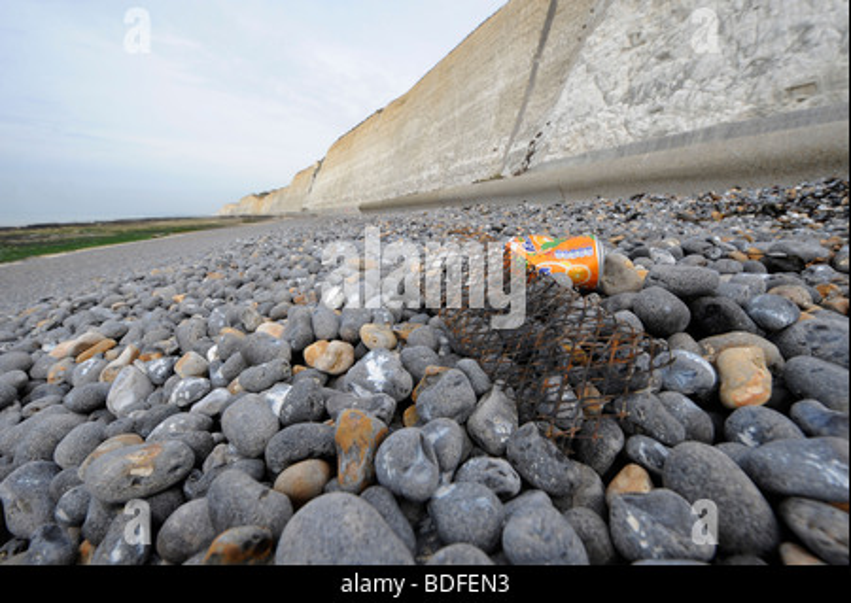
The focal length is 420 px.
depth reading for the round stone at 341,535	0.27 metres
